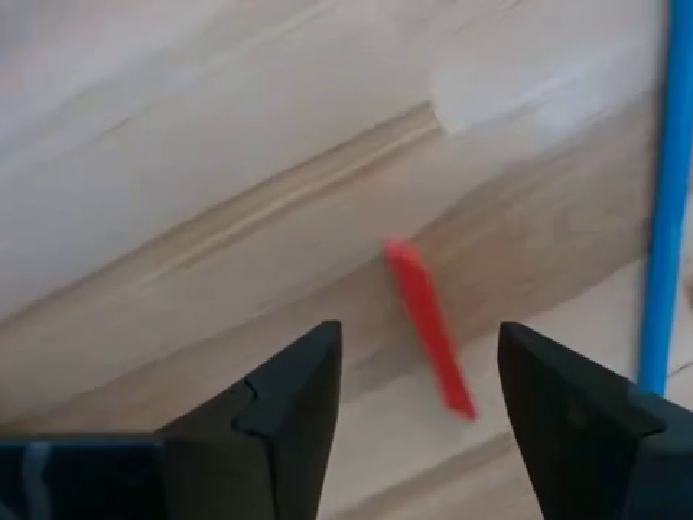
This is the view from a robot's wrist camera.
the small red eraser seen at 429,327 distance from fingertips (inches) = 0.7
